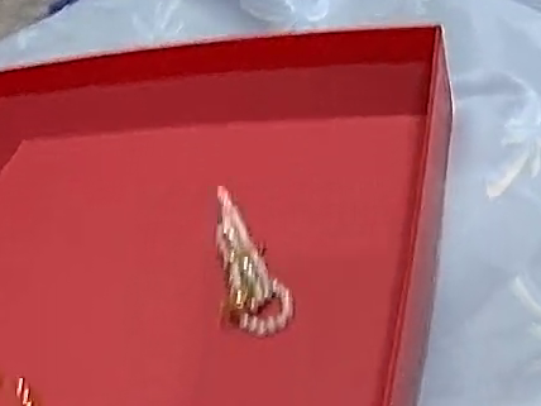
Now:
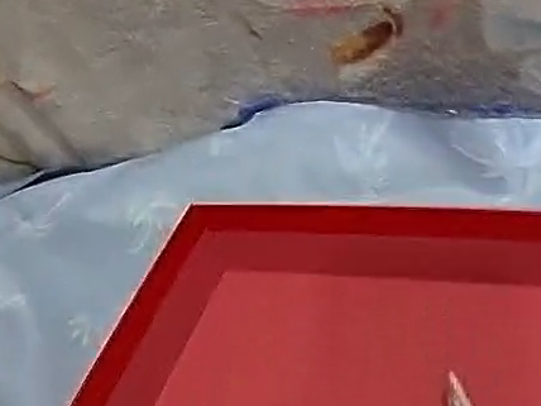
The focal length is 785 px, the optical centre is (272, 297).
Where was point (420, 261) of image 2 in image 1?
[201, 104]
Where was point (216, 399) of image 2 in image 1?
[1, 249]
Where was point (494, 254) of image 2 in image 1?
[272, 88]
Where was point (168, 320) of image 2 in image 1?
out of view
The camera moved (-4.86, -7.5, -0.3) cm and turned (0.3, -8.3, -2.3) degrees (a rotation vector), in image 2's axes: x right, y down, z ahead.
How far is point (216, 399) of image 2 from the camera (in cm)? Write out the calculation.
Match in image 1: (1, 249)
Lens distortion: too large to triangulate
Depth by eye ~ 37.9 cm
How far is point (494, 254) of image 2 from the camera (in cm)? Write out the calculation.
Match in image 1: (272, 88)
Lens distortion: too large to triangulate
Depth by eye ~ 35.7 cm
